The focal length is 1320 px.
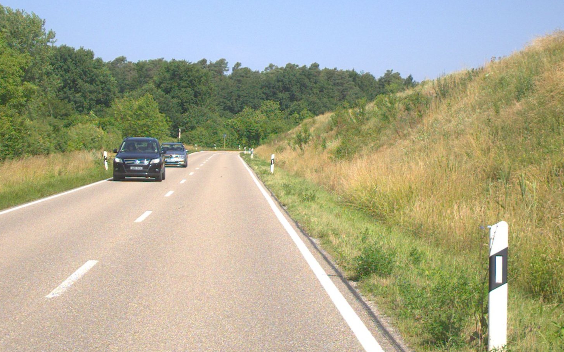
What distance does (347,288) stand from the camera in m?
13.5

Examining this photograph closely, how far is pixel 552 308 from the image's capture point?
11.9 metres

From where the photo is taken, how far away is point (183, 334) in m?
10.3

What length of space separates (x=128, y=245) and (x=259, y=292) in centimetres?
579

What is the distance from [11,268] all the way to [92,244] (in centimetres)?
345

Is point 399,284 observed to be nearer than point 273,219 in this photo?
Yes

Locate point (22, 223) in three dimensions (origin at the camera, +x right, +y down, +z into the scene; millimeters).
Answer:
(-4443, 804, 22569)

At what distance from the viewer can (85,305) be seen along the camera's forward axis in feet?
39.1

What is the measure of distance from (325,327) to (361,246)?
7.29 m

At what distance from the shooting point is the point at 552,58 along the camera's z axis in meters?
39.2

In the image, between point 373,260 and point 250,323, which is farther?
point 373,260

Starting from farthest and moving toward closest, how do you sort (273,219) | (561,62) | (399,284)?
(561,62) → (273,219) → (399,284)

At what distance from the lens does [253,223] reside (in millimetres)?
23555

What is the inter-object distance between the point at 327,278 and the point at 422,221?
844 cm

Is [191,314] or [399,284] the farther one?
[399,284]

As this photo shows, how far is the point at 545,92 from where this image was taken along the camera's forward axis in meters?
35.3

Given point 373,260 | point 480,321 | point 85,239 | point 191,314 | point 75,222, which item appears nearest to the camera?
point 480,321

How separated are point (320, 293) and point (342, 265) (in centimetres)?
288

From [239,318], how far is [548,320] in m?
2.58

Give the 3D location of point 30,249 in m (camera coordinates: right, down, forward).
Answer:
(-3.33, 0.96, 17.44)

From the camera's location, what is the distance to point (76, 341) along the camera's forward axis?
389 inches

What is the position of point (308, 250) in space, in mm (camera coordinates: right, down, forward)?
(357, 1018, 18135)

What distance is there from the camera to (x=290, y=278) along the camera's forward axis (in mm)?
14607
